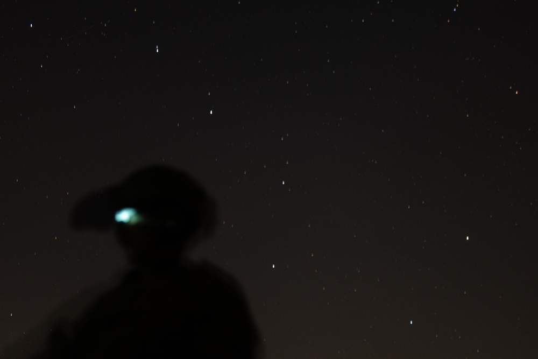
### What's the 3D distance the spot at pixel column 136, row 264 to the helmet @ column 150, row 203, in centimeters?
16 cm

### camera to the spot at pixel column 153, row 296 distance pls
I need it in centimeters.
218 cm

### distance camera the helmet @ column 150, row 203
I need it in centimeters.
230 cm

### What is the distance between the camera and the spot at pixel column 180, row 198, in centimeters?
233 cm

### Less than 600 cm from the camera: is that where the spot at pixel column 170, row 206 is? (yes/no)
yes

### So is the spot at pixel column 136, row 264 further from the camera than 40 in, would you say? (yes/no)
yes

